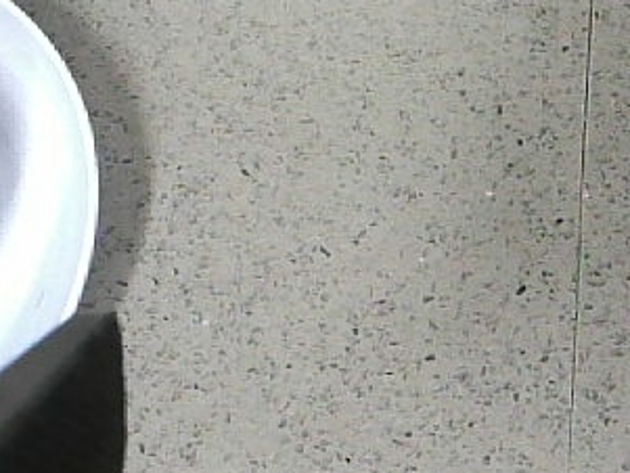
From this vantage point, how far off is the point at (x=76, y=61)? Tell me briefly.
Approximately 40.3 centimeters.

how about the point at (x=384, y=170), is it farther than 50 centimeters from the camera
(Y/N)
N

What is the distance between the point at (x=461, y=91) and the point at (x=266, y=258), measured point to point? Tell me briefly.
Straight line: 9.7 centimeters.

How far away from the viewer does the point at (x=610, y=214) sit? Tell me briefly.
Around 36.3 centimeters.

Distance, the point at (x=610, y=214) to the point at (x=388, y=402)? Tell me briefly.
approx 10.3 centimeters

Range to the point at (x=266, y=258)? Answer in a sentence.
The point at (x=266, y=258) sits about 36.8 centimeters away.

